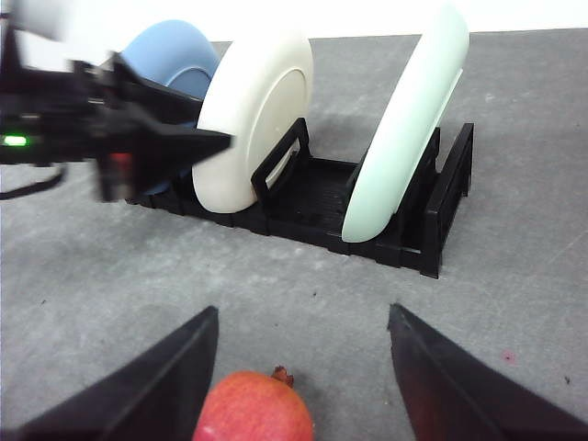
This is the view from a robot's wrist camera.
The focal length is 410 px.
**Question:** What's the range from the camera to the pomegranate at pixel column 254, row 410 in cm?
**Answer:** 23.7

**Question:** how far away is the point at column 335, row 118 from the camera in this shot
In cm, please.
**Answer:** 56.4

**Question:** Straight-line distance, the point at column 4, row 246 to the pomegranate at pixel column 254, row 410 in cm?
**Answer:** 46.1

